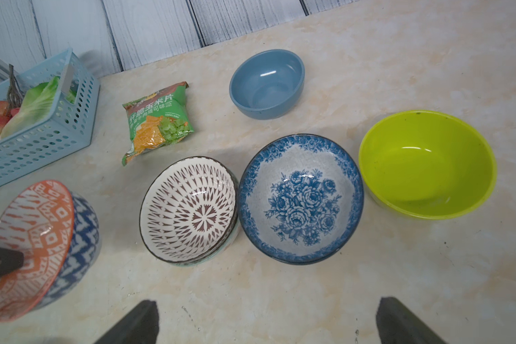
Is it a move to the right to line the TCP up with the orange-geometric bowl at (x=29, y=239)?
No.

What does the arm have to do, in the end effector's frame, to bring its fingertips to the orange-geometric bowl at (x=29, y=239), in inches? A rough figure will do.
10in left, 3in down and 5in forward.

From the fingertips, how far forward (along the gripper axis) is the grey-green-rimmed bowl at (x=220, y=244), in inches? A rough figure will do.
Approx. 4in.

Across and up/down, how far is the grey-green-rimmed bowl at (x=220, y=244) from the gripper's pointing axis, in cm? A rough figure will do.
4cm left and 7cm down.

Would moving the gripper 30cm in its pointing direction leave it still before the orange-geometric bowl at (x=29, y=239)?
No.

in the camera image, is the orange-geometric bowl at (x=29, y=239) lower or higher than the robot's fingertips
Higher.

